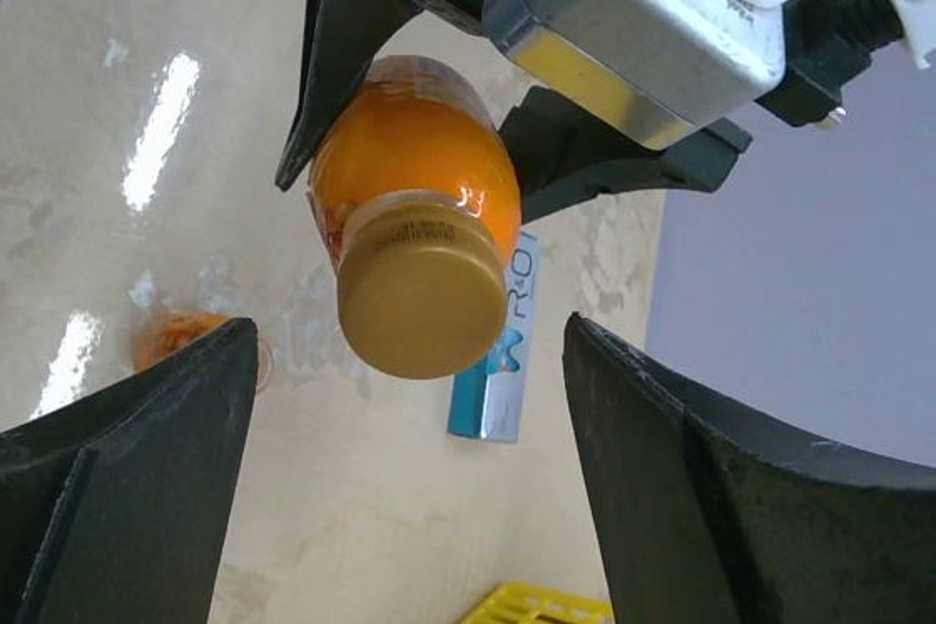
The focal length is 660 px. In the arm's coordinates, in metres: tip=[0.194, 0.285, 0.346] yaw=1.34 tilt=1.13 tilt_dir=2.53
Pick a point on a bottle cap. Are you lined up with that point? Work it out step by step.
Bottle cap: at (422, 275)
Spot straight below the gripper: (400, 331)
Gap right in the image ~ -0.001 m
Gap up in the image ~ 0.012 m
Image right, in the arm's axes = (cos(yaw), sin(yaw)) = (cos(1.34), sin(1.34)) = (0.229, 0.973)
Image up, in the arm's axes = (-sin(yaw), cos(yaw)) = (-0.973, 0.229)
Move = gap right * image right + gap up * image up = -0.001 * (0.229, 0.973) + 0.012 * (-0.973, 0.229) = (-0.012, 0.002) m
Goal = tip + move = (0.194, 0.285) + (-0.012, 0.002) = (0.182, 0.287) m
Distance to move = sqrt((-0.012)**2 + 0.002**2) = 0.012 m
Lined up (within 0.02 m)? 0.012 < 0.02, so yes
